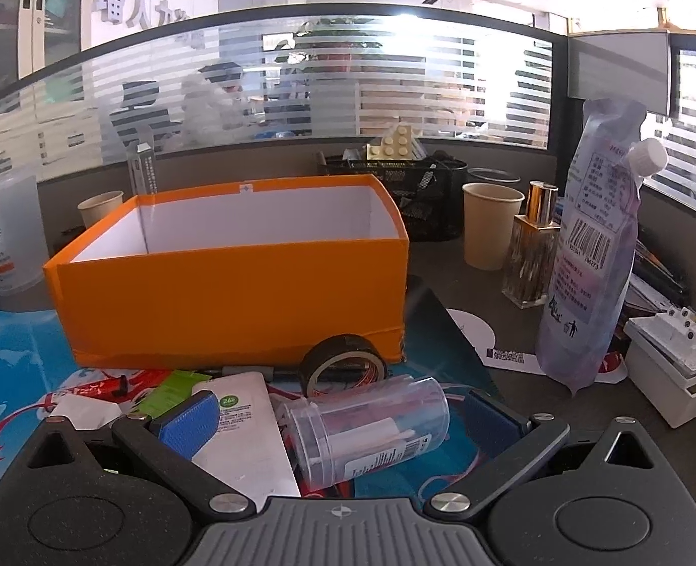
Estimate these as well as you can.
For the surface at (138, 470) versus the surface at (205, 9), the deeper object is the surface at (205, 9).
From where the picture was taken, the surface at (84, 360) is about twenty-seven centimetres away.
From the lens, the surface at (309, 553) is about four centimetres away.
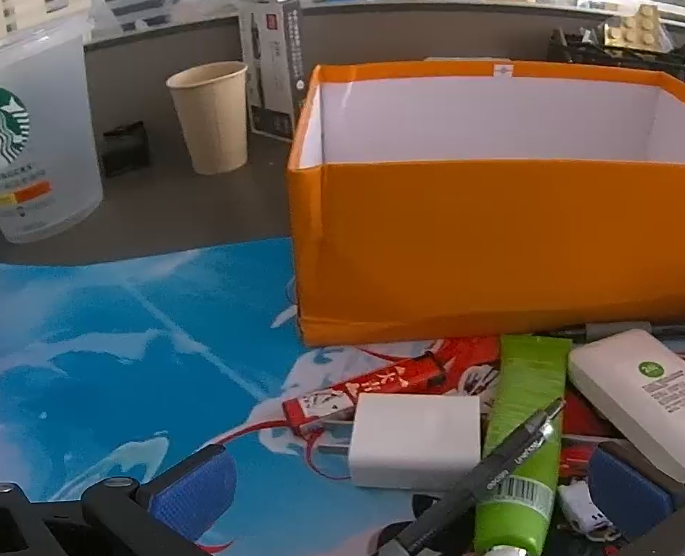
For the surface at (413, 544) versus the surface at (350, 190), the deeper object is the surface at (350, 190).
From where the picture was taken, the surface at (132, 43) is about fifty-three centimetres away.
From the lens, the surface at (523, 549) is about seventeen centimetres away.
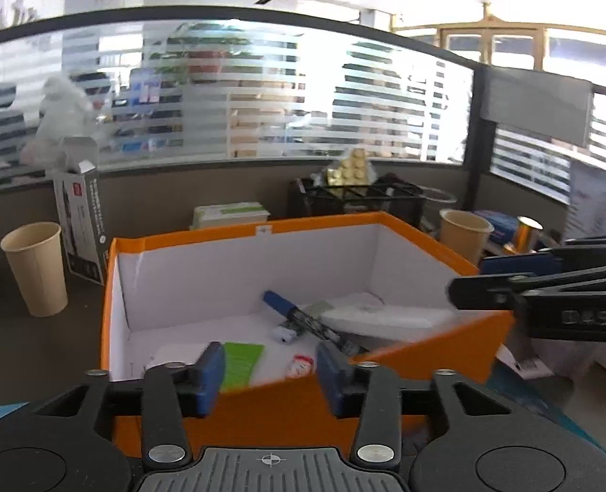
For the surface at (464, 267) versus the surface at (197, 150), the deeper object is the surface at (197, 150).
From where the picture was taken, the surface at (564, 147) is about forty-seven centimetres away.
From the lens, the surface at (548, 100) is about forty-eight centimetres away.
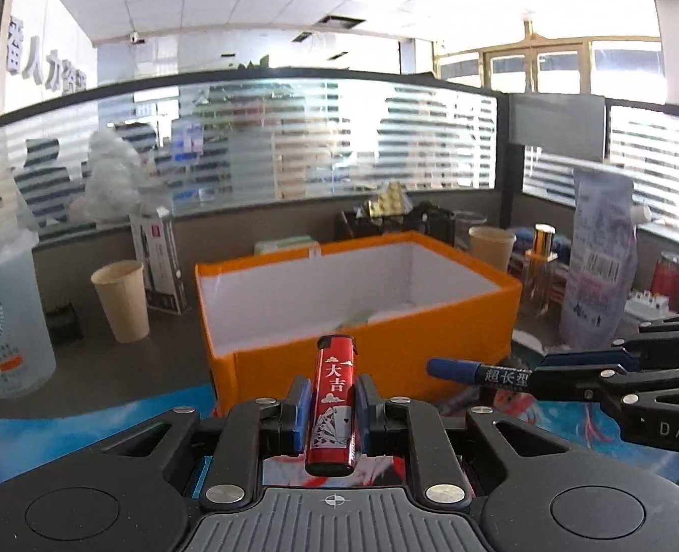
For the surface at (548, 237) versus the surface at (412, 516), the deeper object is the surface at (548, 237).
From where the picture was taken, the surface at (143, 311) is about forty-five centimetres away.
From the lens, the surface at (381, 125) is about sixty-two centimetres away.
